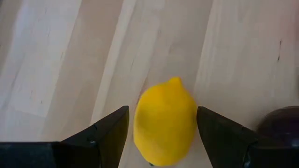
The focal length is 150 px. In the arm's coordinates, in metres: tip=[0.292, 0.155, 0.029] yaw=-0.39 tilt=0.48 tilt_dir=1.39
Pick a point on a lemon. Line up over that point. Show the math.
Lemon: pixel (164, 122)
Where the gripper would land: (164, 112)
Offset right in the image ≈ 0.000 m
Offset up in the image ≈ -0.007 m
Image right, in the arm's axes = (cos(yaw), sin(yaw)) = (cos(-0.39), sin(-0.39)) = (0.925, -0.380)
Image up, in the arm's axes = (-sin(yaw), cos(yaw)) = (0.380, 0.925)
Move = offset right * image right + offset up * image up = 0.000 * (0.925, -0.380) + (-0.007) * (0.380, 0.925) = (-0.003, -0.006) m
Goal = tip + move = (0.292, 0.155) + (-0.003, -0.006) = (0.289, 0.149) m
Length of the move = sqrt((-0.003)^2 + (-0.006)^2) = 0.007 m
Lined up before moving (within 0.02 m)? 0.007 < 0.02, so yes
